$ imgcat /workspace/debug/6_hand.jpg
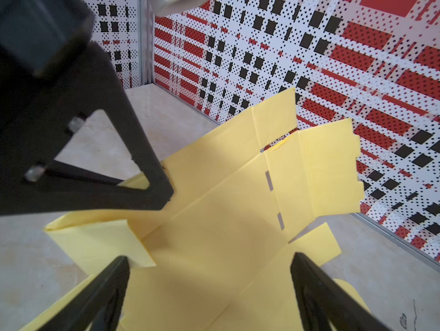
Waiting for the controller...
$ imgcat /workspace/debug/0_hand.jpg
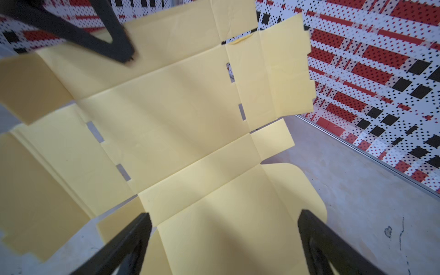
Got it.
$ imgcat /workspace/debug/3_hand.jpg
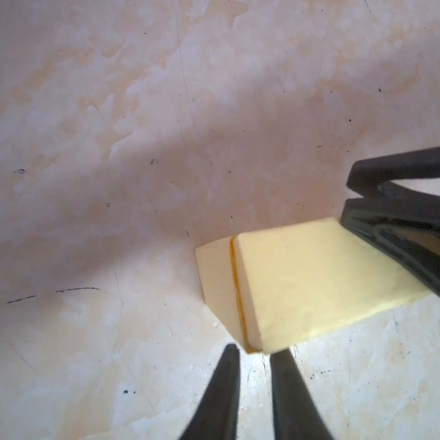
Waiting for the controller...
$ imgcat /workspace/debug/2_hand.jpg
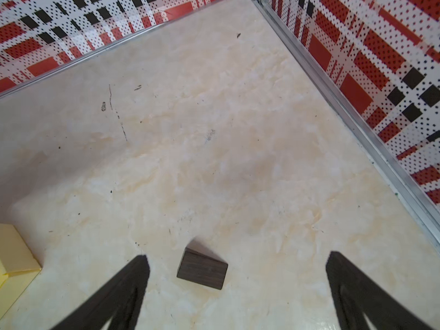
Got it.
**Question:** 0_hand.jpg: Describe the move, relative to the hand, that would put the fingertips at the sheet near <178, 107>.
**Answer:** left 4.3 cm, up 4.0 cm, forward 9.1 cm

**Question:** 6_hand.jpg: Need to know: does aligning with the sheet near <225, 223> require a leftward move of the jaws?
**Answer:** nope

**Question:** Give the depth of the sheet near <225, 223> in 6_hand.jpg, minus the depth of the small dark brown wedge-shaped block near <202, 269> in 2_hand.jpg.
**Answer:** -8.8 cm

